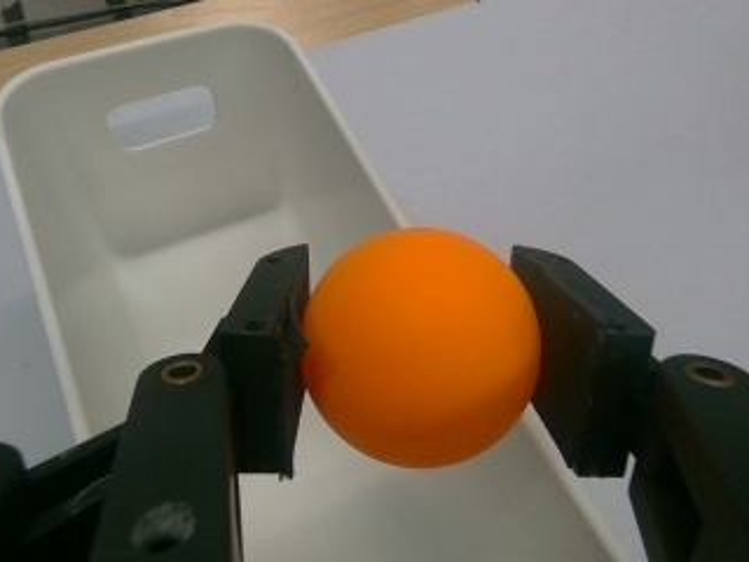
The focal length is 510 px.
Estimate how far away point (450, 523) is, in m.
0.194
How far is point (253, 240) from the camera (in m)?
0.248
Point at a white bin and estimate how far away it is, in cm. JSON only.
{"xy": [183, 160], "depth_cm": 21.4}
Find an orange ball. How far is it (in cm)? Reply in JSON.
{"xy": [422, 359], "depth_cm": 7.9}
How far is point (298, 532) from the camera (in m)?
0.192
